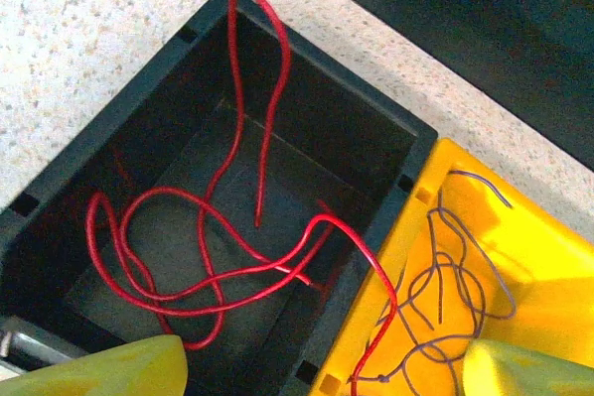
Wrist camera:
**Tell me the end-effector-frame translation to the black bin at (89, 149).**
left: 0.08 m; up: 0.03 m; forward: 0.06 m

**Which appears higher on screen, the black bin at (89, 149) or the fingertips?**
the black bin at (89, 149)

